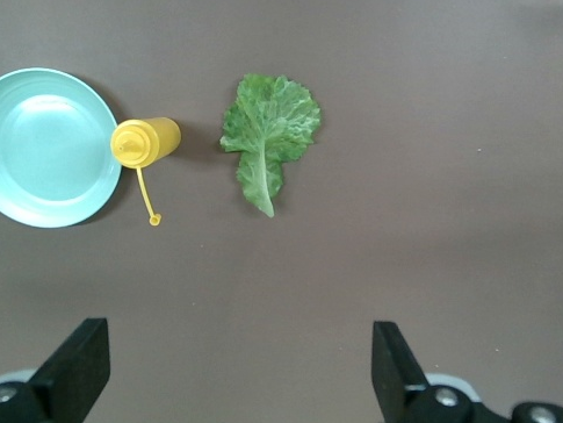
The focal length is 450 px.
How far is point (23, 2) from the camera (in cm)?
55.0
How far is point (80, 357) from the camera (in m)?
0.128
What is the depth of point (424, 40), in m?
0.555
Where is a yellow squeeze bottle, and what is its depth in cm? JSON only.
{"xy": [141, 142], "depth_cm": 42.4}
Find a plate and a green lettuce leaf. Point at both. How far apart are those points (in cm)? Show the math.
Plate: at (43, 165), depth ≈ 57.5 cm
Green lettuce leaf: at (273, 120), depth ≈ 55.1 cm
Gap across the image ≈ 30.1 cm
Depth gap = 57.5 - 55.1 = 2.4 cm
Total distance = √(gap across the image² + depth gap²) = √(30.1² + 2.4²) = 30.2 cm
